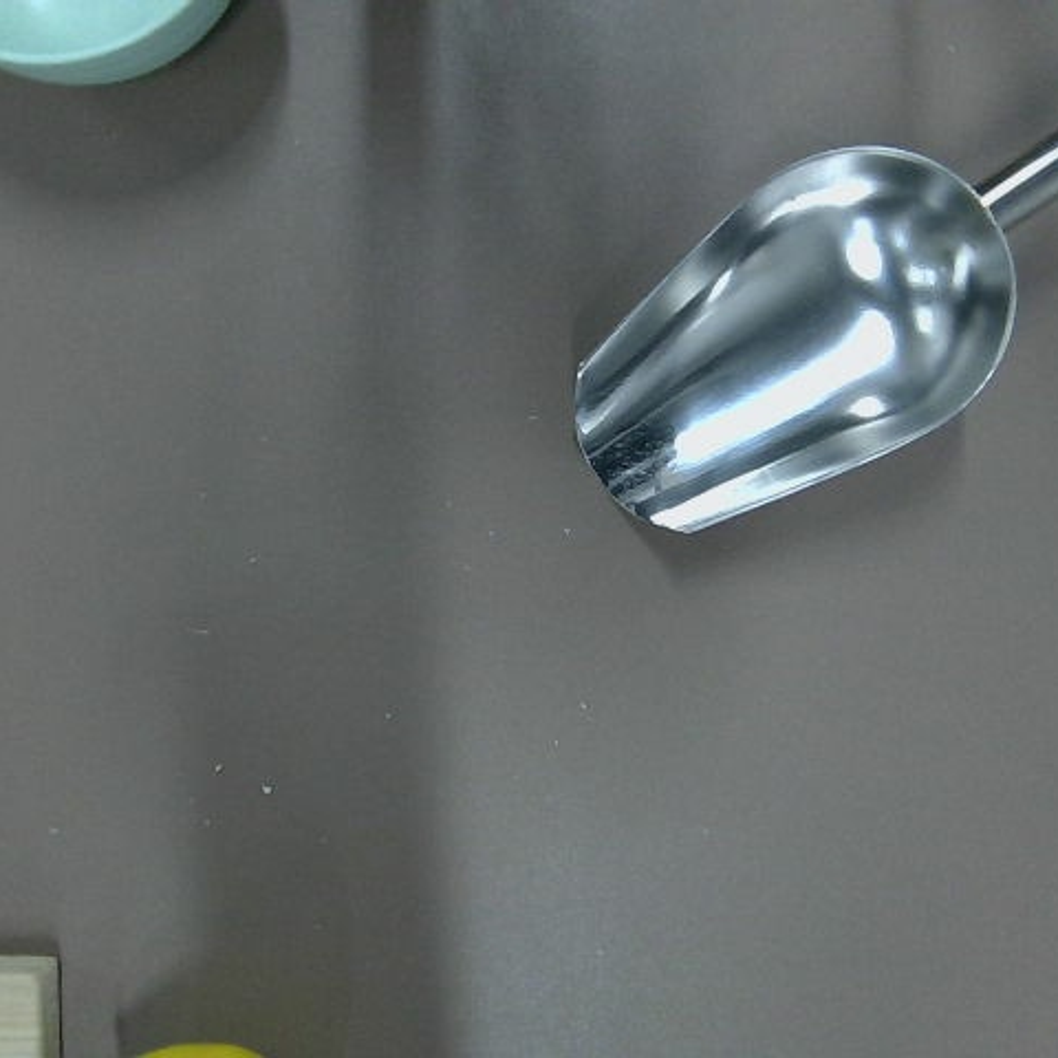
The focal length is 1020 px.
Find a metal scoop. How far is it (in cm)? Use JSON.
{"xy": [838, 318], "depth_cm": 33.9}
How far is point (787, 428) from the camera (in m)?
0.342
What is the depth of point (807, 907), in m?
0.359
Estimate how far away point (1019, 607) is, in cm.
36.1
